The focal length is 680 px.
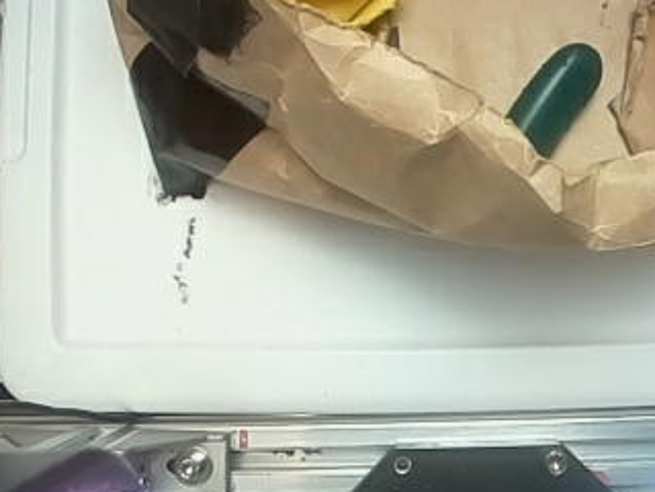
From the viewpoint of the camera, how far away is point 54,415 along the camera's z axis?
308 mm

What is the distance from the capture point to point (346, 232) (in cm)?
28.9

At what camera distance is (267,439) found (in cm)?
29.4

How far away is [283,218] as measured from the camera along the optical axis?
11.50 inches

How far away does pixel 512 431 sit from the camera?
281mm

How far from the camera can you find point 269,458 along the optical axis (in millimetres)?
294

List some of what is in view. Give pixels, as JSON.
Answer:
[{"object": "plastic pickle", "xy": [553, 95]}, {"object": "metal rail", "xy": [379, 441]}, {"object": "white table", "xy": [461, 314]}, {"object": "crumpled brown paper ring", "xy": [441, 173]}]

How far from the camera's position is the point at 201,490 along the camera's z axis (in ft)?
0.961

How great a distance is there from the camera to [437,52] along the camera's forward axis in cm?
28.6
